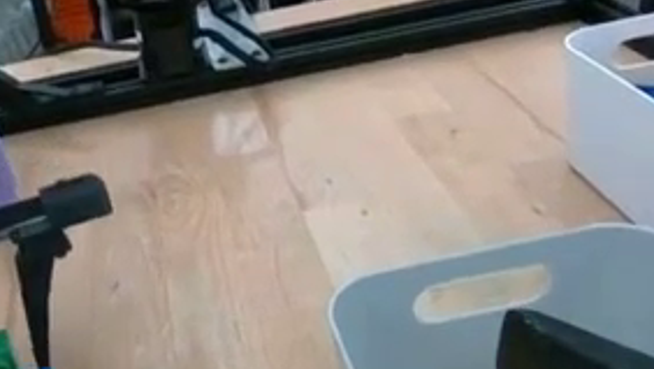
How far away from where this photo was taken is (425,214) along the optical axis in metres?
0.485

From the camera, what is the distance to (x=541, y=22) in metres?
0.716

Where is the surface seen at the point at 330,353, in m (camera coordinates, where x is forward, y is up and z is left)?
(0.384, -0.086, 0.000)

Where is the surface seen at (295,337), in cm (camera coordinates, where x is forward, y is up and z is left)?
(39.7, -8.1, 1.8)

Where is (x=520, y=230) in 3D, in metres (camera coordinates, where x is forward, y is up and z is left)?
(0.465, -0.028, -0.108)

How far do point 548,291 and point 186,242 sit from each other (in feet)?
0.749

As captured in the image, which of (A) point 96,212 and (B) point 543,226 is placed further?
(B) point 543,226

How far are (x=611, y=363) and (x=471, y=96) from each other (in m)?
0.533

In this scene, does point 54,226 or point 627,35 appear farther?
point 627,35

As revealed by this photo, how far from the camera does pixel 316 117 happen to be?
0.606m

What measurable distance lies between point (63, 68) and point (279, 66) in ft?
0.752

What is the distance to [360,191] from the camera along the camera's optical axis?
0.510 meters

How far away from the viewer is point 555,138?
1.809 ft

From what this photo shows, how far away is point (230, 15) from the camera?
26.96 inches

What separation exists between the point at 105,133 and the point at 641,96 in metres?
0.394

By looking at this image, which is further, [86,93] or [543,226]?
[86,93]

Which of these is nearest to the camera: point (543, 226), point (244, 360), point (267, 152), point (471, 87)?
point (244, 360)

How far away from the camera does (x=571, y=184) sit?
0.501 metres

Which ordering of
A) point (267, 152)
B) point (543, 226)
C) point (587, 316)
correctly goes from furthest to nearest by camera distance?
point (267, 152), point (543, 226), point (587, 316)

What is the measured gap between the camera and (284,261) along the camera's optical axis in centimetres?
45.2

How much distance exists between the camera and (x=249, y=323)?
0.407 metres

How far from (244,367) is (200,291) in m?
0.070

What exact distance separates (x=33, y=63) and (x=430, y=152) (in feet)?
1.476
